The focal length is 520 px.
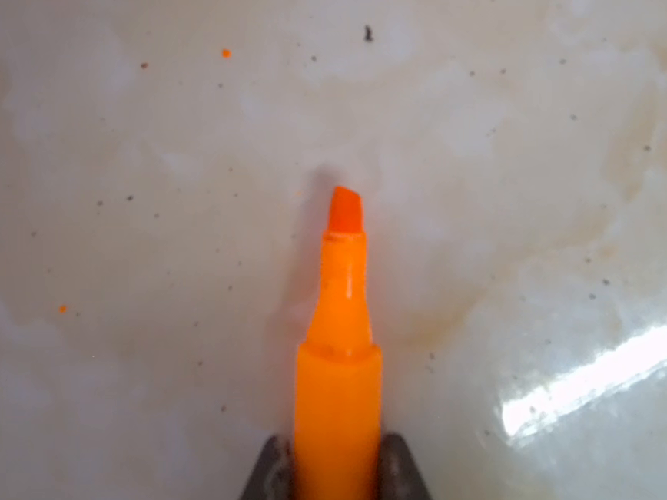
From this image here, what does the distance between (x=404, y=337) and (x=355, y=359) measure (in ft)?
0.05

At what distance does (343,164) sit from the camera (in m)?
0.10

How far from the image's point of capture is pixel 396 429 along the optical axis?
0.10 m

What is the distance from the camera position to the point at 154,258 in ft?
0.33

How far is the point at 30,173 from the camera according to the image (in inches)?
3.88

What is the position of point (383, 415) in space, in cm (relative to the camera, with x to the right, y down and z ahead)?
(0.9, 2.8, 10.2)

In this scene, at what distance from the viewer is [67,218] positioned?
0.326 feet

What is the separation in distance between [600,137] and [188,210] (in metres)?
0.08

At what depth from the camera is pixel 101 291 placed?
101 millimetres

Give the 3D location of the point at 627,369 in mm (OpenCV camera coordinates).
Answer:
(54, 20, 99)

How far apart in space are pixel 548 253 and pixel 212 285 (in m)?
0.06

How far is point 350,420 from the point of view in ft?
0.29

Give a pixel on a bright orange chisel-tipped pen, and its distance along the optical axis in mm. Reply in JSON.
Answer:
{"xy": [336, 374], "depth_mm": 88}

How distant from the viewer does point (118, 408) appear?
0.10 m

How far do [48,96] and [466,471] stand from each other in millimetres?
103
